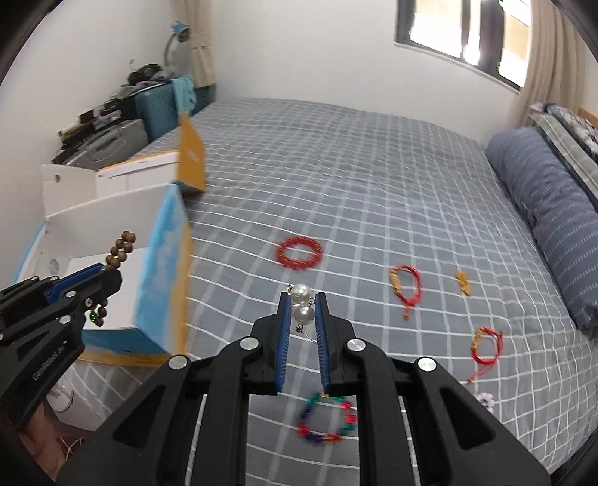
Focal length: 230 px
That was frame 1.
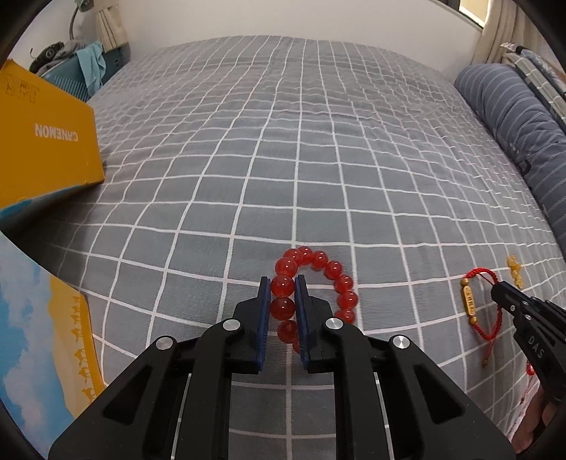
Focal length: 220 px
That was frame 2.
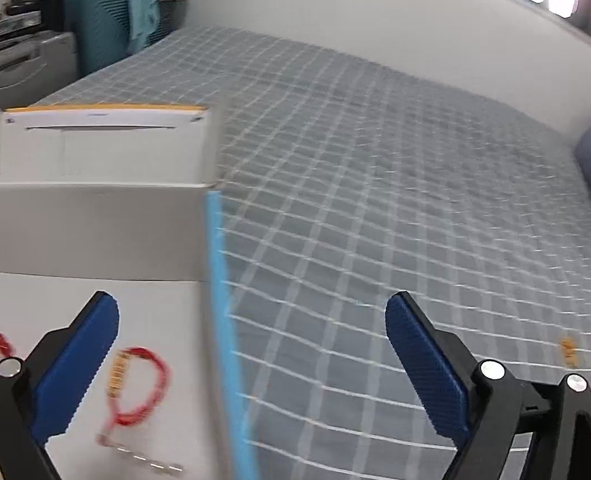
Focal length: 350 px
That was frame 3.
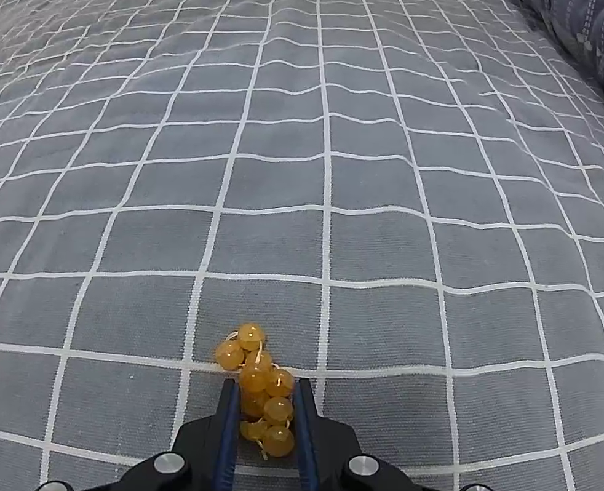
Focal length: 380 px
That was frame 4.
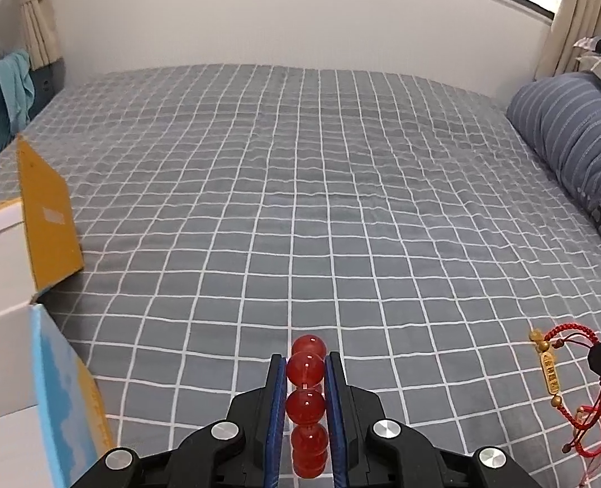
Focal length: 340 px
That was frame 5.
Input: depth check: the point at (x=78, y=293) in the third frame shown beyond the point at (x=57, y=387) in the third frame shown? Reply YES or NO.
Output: YES.
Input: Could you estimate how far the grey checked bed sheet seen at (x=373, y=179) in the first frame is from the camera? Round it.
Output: 23in.
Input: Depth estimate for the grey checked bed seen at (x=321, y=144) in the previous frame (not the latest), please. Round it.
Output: 8in.
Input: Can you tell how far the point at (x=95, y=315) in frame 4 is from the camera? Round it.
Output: 5in.
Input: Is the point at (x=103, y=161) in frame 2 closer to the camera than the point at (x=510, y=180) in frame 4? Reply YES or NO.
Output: NO.
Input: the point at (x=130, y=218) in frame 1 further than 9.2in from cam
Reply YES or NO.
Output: YES.
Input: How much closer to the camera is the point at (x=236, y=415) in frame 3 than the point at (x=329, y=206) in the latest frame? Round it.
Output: 14in.
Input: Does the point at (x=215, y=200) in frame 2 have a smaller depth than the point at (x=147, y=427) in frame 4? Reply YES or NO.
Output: NO.
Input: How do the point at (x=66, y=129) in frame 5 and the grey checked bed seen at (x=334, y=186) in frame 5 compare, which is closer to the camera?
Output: The grey checked bed seen at (x=334, y=186) in frame 5.
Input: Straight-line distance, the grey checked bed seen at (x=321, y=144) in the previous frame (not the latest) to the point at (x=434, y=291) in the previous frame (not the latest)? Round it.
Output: 4in.
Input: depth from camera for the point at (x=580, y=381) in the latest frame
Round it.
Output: 11in.
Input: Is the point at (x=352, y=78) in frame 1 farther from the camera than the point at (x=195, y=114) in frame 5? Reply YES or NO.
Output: YES.
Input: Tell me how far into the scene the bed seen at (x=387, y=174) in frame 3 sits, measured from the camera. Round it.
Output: 24in.
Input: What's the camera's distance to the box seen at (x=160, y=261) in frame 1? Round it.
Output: 9in.
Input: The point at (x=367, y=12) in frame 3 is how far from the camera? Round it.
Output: 36in.
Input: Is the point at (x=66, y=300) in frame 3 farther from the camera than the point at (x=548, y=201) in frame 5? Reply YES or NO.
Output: NO.
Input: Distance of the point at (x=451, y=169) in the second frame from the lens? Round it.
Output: 10in.
